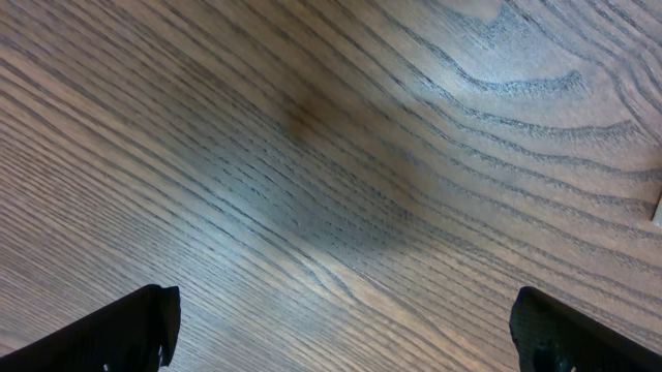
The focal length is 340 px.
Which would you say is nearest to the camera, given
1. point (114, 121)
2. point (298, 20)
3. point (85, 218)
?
point (298, 20)

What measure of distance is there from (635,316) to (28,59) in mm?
295

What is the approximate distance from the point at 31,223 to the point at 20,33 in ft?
0.300

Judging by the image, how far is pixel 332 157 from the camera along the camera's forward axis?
0.141m

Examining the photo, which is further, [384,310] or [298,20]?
[384,310]

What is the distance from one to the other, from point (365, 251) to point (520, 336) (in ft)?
0.255

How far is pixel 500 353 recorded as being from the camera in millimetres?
177

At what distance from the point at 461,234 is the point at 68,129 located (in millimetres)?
180

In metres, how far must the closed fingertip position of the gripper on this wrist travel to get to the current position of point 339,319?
0.088

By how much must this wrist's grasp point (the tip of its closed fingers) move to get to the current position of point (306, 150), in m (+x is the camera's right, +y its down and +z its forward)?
(-0.010, -0.049, 0.046)

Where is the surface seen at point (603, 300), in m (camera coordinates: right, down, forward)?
(0.130, 0.054, 0.159)

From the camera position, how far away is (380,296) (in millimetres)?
168

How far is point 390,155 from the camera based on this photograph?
0.139m

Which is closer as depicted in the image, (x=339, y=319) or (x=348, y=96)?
(x=348, y=96)

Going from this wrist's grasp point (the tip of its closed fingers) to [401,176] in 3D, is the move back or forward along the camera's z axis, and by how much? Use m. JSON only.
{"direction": "forward", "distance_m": 0.047}

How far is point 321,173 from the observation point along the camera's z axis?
14.5 cm

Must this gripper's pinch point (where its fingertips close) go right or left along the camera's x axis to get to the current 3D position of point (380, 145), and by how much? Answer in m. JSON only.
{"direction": "right", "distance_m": 0.021}

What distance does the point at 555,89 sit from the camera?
4.90 inches

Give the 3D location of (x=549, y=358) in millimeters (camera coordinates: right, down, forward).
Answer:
(52, 41, 80)

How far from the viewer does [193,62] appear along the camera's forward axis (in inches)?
5.14

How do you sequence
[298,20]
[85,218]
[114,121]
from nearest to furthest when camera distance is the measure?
[298,20], [114,121], [85,218]

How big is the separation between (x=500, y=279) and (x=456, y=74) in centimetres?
9.8

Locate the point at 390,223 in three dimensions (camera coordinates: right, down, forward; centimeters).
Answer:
(2.6, 1.7, 15.2)

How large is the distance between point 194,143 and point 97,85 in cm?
4.5

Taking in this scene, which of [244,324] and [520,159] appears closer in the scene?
[520,159]

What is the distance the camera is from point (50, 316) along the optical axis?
19.3cm

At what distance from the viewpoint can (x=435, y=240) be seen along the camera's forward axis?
0.153 m
